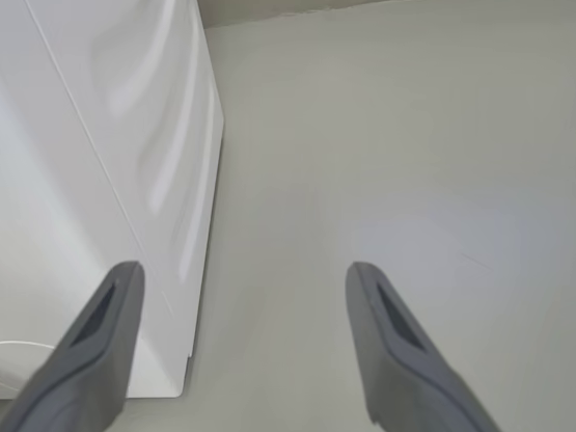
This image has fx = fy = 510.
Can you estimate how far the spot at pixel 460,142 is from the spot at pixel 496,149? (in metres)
0.040 metres
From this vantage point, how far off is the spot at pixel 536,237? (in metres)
0.521 metres
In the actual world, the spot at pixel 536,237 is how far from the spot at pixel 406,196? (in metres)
0.132 metres
